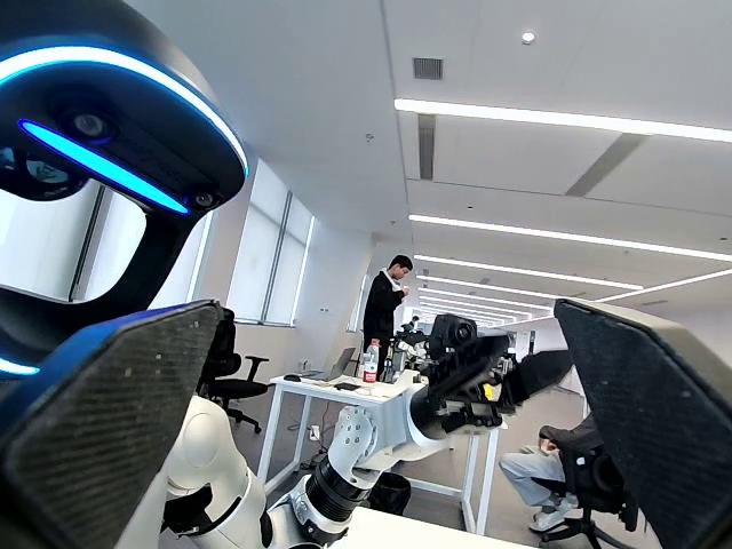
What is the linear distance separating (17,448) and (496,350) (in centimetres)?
27.5

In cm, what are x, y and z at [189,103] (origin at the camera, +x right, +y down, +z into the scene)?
(-6.9, -6.8, 12.6)

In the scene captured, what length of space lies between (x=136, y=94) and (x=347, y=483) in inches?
14.71

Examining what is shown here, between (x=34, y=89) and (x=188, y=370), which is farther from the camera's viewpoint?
(x=34, y=89)

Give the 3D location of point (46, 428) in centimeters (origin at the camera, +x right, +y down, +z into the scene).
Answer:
(-4.3, 1.8, 4.5)

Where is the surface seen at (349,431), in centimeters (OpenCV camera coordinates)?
(-3.1, 14.1, 34.8)

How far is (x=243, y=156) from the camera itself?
159 mm

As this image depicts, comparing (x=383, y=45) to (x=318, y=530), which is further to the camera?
(x=383, y=45)

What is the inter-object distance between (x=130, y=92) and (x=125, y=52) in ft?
0.04

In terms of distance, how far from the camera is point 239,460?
0.33 m

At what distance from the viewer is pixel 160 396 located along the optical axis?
0.07 meters

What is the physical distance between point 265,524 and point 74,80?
39.1 centimetres

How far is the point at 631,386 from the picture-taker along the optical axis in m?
0.07

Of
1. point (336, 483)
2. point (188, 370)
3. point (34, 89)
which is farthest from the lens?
point (336, 483)

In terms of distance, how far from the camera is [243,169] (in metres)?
0.17

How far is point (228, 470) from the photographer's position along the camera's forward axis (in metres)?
0.31

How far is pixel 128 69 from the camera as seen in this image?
11.0cm

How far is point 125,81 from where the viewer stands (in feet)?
0.37

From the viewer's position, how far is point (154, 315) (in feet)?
0.23

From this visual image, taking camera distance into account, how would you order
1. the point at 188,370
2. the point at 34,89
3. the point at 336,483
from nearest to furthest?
1. the point at 188,370
2. the point at 34,89
3. the point at 336,483

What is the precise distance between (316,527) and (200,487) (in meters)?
0.16

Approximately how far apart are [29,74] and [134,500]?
0.12 m
